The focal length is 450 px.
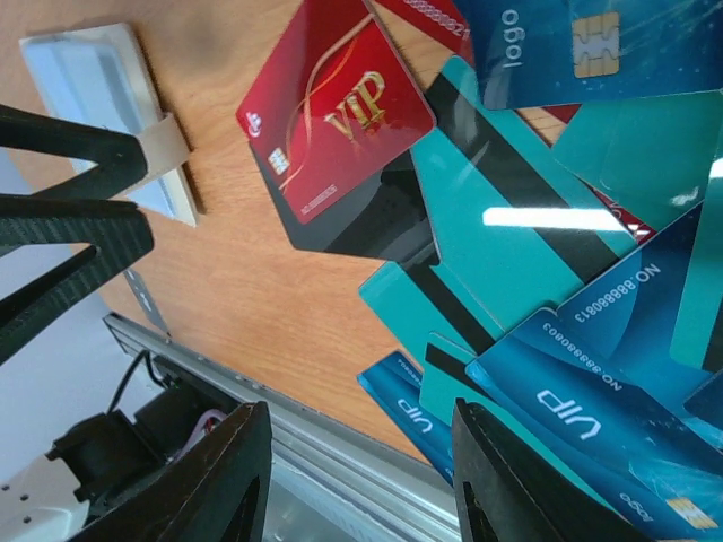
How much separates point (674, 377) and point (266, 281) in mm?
192

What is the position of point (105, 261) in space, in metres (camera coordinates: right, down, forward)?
(-0.074, -0.002, 0.129)

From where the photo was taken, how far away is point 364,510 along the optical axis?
13.50 inches

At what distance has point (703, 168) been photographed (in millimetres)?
86

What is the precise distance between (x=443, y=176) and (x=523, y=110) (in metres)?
0.031

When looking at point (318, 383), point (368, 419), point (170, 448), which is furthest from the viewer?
point (170, 448)

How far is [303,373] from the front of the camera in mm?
286

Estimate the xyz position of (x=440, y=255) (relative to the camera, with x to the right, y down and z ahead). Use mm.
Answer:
(27, -4, 149)

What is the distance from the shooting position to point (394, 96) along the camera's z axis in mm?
127

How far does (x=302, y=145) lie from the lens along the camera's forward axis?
0.165 meters

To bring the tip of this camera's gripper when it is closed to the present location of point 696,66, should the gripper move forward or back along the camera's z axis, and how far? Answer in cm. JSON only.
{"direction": "back", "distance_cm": 1.8}

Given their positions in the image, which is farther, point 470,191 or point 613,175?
point 470,191

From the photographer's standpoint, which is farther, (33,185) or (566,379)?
(33,185)

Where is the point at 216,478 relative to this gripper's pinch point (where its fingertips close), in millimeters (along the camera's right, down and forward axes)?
(-22, -3, -30)

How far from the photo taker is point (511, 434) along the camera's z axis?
7.5 centimetres

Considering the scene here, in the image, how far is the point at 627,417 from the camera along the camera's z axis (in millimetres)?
130

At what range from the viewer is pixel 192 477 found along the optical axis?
63mm

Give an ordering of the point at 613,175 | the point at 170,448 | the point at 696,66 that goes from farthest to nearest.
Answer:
the point at 170,448 > the point at 613,175 > the point at 696,66

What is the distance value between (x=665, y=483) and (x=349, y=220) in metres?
0.133

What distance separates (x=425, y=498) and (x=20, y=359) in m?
0.656

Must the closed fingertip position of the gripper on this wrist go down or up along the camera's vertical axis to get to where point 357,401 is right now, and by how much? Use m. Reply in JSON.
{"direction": "down", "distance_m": 0.043}

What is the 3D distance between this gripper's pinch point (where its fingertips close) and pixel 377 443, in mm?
195

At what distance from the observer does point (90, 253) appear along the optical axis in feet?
0.421

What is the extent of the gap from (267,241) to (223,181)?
37mm

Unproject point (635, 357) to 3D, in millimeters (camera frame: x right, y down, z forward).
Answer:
(73, 24, 117)

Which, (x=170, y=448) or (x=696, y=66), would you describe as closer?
(x=696, y=66)

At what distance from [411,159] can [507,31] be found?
4.6 cm
